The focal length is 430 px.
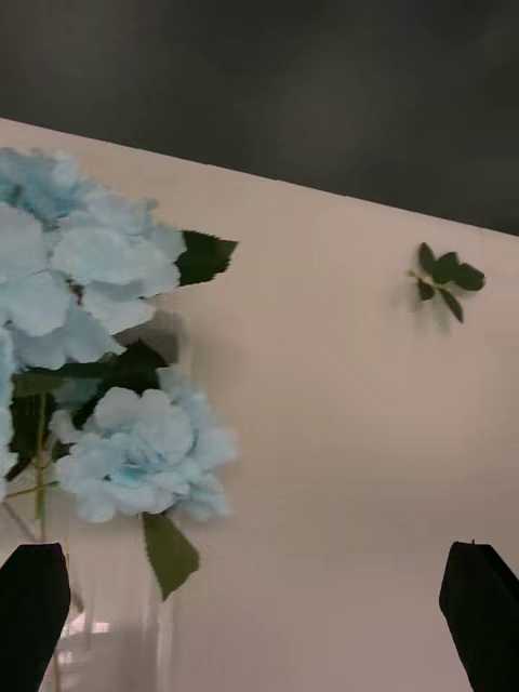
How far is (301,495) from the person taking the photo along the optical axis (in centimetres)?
47.2

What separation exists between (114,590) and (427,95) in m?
1.672

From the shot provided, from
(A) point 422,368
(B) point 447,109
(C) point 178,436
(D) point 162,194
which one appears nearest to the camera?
(C) point 178,436

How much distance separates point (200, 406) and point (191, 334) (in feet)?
0.270

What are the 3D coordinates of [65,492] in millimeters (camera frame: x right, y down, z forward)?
(-172, 132, 378)

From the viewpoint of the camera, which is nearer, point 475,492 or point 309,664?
point 309,664

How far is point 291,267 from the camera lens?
0.485m

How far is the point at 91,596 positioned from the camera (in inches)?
14.90

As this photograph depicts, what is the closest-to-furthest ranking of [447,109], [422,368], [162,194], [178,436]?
[178,436] → [162,194] → [422,368] → [447,109]

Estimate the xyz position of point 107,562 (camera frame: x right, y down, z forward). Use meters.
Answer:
(-0.137, 0.199, 0.386)

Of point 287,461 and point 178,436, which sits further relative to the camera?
point 287,461

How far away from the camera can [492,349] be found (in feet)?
1.942

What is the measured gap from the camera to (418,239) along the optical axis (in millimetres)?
555

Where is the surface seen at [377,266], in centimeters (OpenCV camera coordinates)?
(15.1, -10.0, 52.9)

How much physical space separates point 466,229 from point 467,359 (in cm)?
18.2

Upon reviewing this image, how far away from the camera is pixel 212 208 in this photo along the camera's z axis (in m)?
0.455

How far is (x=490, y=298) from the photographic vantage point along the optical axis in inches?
23.47

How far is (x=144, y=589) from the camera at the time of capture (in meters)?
0.395

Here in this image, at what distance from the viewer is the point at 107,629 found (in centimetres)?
38.1

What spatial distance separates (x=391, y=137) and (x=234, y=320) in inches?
51.87

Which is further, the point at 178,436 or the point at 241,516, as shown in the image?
the point at 241,516

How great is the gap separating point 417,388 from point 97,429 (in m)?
0.387

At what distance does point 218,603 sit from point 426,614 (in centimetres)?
27.6
